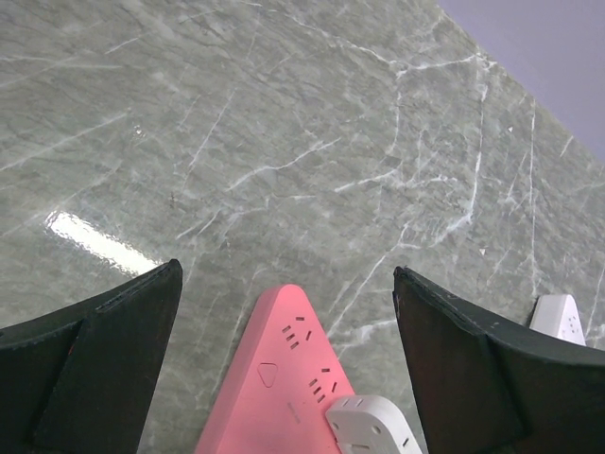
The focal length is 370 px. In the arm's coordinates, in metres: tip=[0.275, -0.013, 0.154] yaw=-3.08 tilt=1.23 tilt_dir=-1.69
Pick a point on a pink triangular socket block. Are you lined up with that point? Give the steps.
Pink triangular socket block: at (286, 377)
Going straight down, the gripper lands at: (204, 304)
Gap right in the image ≈ 0.051 m
Gap up in the image ≈ -0.049 m
Image right, in the arm's axes = (cos(yaw), sin(yaw)) = (cos(-3.08), sin(-3.08)) = (-0.998, -0.062)
Image up, in the arm's axes = (-sin(yaw), cos(yaw)) = (0.062, -0.998)
Move = gap right × image right + gap up × image up = 0.051 × (-0.998, -0.062) + (-0.049) × (0.062, -0.998) = (-0.054, 0.046) m
New position = tip + move = (0.275, -0.013) + (-0.054, 0.046) = (0.221, 0.033) m
Distance to move = √((-0.054)² + 0.046²) = 0.071 m
Lined up (within 0.02 m)? 0.071 ≥ 0.02, so no
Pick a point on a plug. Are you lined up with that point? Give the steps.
Plug: at (369, 425)
Going straight down, the gripper lands at: (204, 304)
Gap right in the image ≈ 0.088 m
Gap up in the image ≈ -0.074 m
Image right, in the arm's axes = (cos(yaw), sin(yaw)) = (cos(-3.08), sin(-3.08)) = (-0.998, -0.062)
Image up, in the arm's axes = (-sin(yaw), cos(yaw)) = (0.062, -0.998)
Move = gap right × image right + gap up × image up = 0.088 × (-0.998, -0.062) + (-0.074) × (0.062, -0.998) = (-0.092, 0.068) m
New position = tip + move = (0.275, -0.013) + (-0.092, 0.068) = (0.183, 0.055) m
Distance to move = √((-0.092)² + 0.068²) = 0.114 m
Lined up (within 0.02 m)? 0.114 ≥ 0.02, so no
